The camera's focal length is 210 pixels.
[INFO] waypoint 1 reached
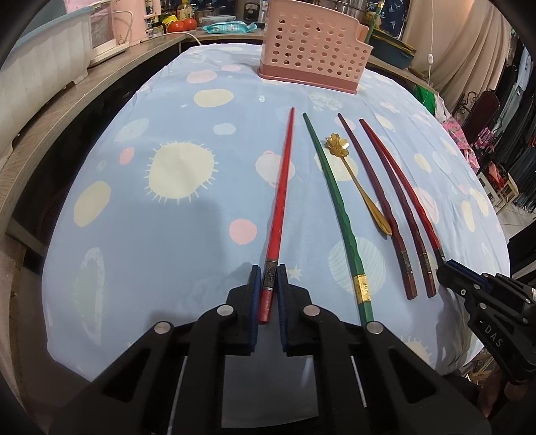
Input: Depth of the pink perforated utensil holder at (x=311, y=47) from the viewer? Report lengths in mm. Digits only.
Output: 235
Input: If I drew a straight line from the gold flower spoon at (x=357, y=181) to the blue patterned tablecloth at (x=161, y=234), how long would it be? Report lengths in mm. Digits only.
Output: 176
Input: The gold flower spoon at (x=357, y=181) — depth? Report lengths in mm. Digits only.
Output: 183
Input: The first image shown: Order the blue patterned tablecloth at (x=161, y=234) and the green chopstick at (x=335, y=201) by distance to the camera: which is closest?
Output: blue patterned tablecloth
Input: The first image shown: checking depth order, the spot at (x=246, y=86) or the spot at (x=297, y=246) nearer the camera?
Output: spot at (x=297, y=246)
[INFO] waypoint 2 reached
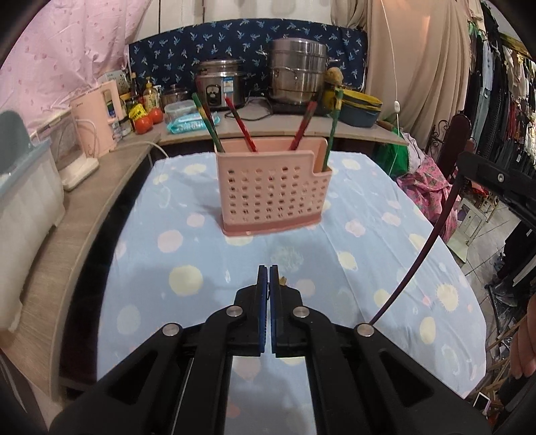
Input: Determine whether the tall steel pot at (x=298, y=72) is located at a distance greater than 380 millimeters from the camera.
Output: yes
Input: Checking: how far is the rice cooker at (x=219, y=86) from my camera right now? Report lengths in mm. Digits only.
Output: 780
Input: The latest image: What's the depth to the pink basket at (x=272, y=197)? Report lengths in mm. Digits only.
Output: 316
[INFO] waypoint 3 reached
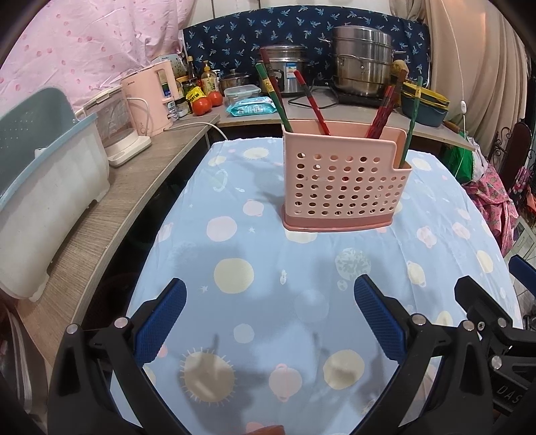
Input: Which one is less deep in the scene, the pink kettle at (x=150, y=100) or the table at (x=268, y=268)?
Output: table
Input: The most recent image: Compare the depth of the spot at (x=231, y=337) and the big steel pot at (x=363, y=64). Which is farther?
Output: big steel pot at (x=363, y=64)
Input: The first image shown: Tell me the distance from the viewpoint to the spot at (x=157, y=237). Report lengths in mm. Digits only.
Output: 131
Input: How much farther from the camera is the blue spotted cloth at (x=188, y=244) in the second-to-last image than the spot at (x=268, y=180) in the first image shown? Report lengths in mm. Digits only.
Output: 159
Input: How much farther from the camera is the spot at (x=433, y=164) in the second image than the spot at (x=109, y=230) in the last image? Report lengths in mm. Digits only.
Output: 626
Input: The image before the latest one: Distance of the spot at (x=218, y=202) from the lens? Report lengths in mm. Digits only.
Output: 409
